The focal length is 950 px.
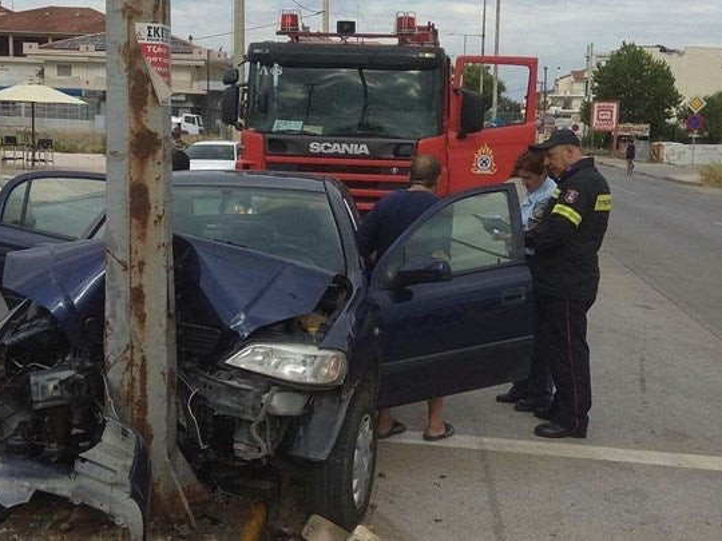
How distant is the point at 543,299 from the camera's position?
19.7ft

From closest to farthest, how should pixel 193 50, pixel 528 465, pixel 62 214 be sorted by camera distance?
pixel 528 465, pixel 62 214, pixel 193 50

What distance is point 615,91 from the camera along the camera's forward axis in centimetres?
7377

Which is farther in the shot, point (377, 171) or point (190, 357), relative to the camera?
point (377, 171)

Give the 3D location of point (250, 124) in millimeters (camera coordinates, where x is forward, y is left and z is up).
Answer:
(10401, 1204, 1591)

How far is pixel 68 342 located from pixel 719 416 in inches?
179

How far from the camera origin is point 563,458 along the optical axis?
5.62m

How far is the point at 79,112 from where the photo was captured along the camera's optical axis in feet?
217

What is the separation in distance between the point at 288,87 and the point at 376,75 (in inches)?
38.1

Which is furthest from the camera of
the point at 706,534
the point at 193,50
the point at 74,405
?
the point at 193,50

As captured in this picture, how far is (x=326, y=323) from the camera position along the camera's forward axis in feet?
13.6

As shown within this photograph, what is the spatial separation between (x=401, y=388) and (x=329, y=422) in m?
1.23

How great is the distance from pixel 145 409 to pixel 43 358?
0.53m

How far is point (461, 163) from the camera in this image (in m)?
10.5

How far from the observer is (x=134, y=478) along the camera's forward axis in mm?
3578

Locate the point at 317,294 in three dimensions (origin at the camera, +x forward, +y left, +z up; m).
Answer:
(4.11, 0.19, -0.10)

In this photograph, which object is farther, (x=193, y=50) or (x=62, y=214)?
(x=193, y=50)

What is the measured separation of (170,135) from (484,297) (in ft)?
7.31

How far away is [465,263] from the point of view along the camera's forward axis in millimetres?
5639

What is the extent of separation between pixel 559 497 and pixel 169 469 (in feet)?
7.11

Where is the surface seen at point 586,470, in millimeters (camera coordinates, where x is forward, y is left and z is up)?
(5416, -1279, -1138)

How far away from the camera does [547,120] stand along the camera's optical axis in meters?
60.4

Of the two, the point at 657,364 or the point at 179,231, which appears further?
the point at 657,364
